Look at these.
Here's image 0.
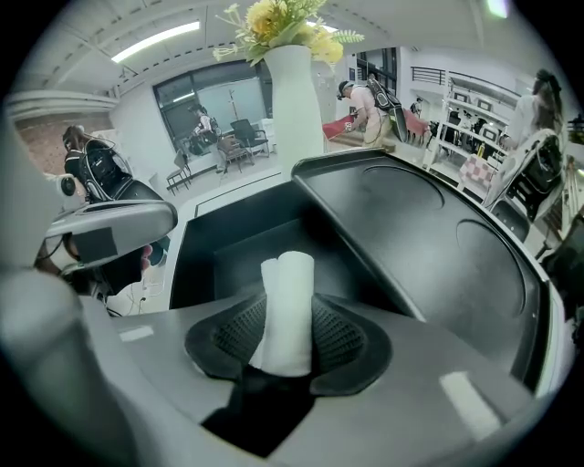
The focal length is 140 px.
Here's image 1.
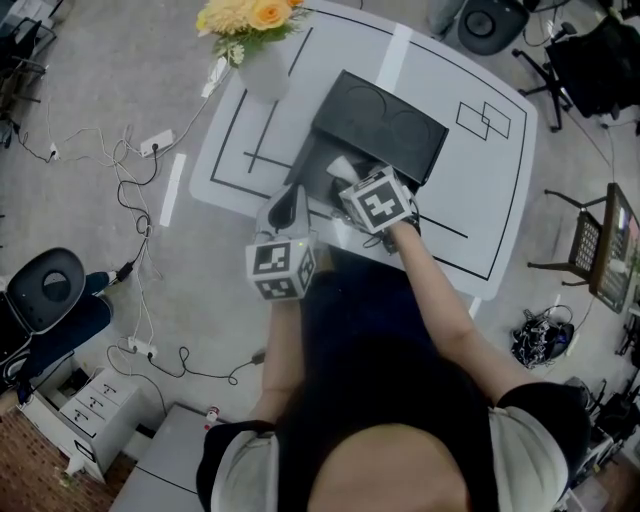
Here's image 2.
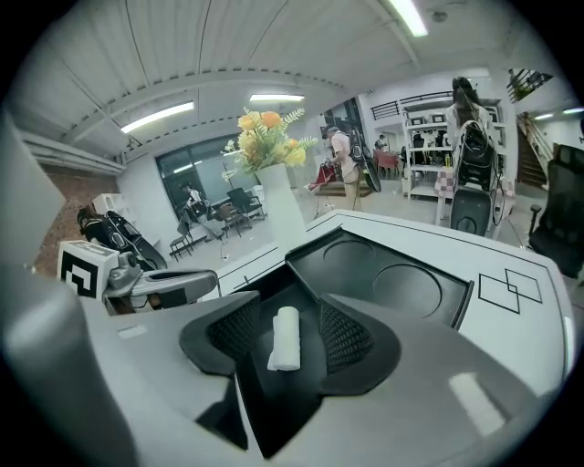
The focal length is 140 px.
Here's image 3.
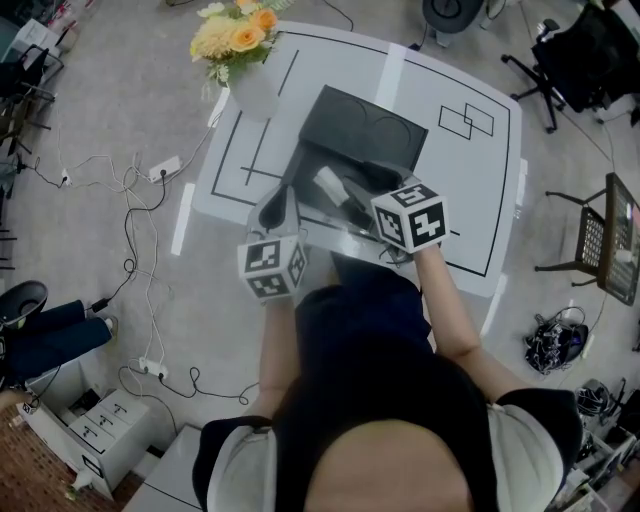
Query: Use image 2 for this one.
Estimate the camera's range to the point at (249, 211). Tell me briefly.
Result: 325.2 cm from the camera.
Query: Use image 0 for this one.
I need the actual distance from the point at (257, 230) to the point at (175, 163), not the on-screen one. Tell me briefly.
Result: It comes to 322.2 cm.
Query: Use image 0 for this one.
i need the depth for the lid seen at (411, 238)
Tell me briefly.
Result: Looks like 6.7 cm.
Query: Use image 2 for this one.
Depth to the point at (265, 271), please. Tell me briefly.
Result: I'd say 33.9 cm.
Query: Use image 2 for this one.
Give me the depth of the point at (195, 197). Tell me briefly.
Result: 324.1 cm from the camera.
